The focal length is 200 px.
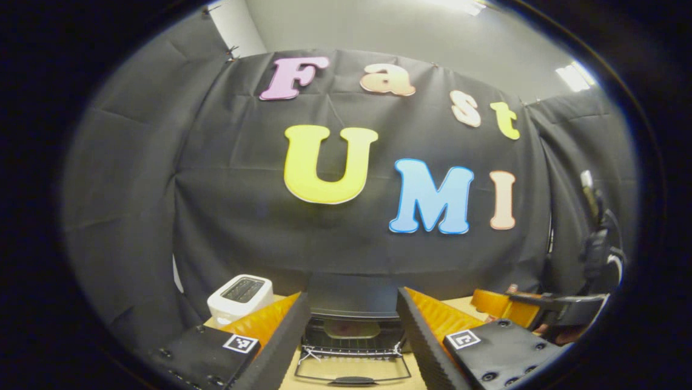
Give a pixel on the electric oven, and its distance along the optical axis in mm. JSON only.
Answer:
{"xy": [350, 315], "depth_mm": 342}

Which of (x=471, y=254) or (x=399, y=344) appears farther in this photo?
(x=471, y=254)

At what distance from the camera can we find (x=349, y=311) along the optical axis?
0.36 m

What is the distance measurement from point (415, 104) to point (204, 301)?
1.43 m

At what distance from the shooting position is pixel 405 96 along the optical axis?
0.71m

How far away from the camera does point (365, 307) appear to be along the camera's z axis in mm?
379

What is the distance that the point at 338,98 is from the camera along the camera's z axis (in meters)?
0.71

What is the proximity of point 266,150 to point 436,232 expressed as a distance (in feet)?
2.45

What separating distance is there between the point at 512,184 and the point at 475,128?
1.182 feet

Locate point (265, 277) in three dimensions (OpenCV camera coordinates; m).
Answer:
(-0.323, 0.370, 0.662)

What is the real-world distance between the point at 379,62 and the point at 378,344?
1.27 meters

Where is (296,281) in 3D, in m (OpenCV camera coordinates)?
(-0.194, 0.379, 0.670)

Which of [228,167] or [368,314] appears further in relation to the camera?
[228,167]

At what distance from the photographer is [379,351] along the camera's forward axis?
344mm

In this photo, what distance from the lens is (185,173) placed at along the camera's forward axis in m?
0.62

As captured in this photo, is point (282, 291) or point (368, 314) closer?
point (368, 314)

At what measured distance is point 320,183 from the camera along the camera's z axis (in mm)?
676

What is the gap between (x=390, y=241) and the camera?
0.68m
